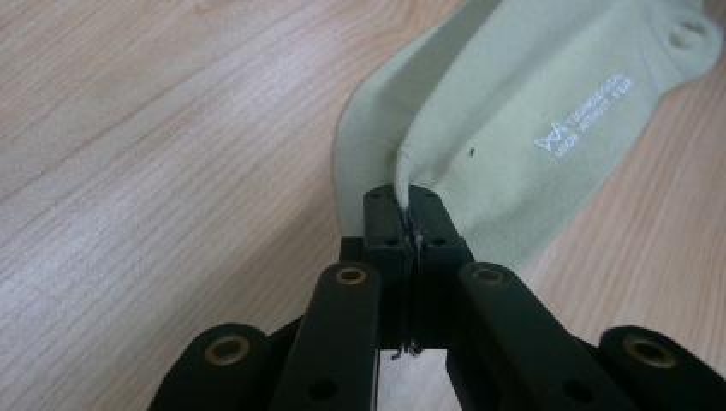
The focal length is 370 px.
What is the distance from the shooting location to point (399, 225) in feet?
0.28

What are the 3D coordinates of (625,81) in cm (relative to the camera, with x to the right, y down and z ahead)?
(10.4, -4.9, 14.6)

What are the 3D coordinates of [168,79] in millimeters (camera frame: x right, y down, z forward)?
(-57, -37, 109)

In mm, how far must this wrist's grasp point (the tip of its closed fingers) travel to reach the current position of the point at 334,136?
34

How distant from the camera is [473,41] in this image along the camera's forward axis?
0.12m

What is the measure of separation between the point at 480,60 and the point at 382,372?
0.325 ft

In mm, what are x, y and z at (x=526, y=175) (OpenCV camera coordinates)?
(51, -10, 116)

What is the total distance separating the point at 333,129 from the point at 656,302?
0.13 metres

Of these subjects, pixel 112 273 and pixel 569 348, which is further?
pixel 112 273

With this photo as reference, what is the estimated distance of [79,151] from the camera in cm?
9.9

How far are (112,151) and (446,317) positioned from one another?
0.10 metres

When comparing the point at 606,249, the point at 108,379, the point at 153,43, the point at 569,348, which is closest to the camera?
the point at 569,348

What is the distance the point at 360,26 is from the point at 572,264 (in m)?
0.11

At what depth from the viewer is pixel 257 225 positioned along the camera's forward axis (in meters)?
0.11

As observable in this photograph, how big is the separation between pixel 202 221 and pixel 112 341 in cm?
3.6

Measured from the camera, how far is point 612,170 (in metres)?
0.14

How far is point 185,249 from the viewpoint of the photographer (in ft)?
0.33

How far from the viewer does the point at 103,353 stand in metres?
0.09

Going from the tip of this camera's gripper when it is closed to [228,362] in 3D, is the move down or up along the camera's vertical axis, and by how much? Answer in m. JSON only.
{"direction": "down", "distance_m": 0.016}

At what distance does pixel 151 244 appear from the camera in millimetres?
98

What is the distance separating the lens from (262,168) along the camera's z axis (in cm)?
11.0

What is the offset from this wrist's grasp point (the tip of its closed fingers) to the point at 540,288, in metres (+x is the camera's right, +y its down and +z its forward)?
(0.049, 0.020, 0.009)

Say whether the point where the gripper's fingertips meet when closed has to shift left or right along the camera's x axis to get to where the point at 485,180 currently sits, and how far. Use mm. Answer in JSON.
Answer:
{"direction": "right", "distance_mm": 26}

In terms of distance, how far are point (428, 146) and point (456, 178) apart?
12mm

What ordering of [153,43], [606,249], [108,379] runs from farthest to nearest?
[606,249]
[153,43]
[108,379]

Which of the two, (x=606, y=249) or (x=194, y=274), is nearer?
(x=194, y=274)

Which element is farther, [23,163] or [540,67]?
[540,67]
